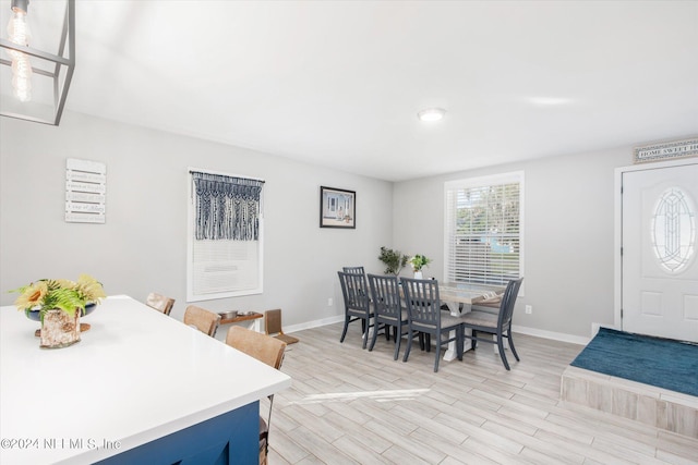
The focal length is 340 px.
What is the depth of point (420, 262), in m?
4.17
